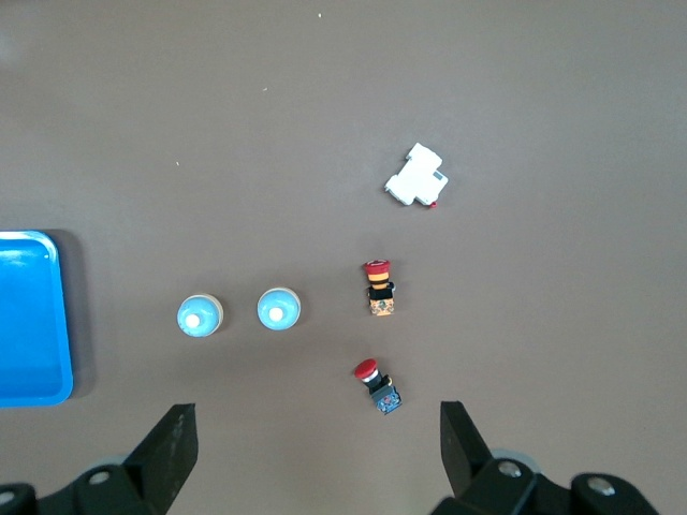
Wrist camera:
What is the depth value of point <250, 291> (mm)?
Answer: About 627 millimeters.
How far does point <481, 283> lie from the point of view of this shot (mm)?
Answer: About 620 millimeters.
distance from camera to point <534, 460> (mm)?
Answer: About 651 millimeters.
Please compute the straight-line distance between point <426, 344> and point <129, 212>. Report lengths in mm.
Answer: About 488 millimeters.
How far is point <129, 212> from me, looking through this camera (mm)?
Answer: About 615 millimeters.
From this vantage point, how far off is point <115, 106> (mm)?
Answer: About 598 millimeters.
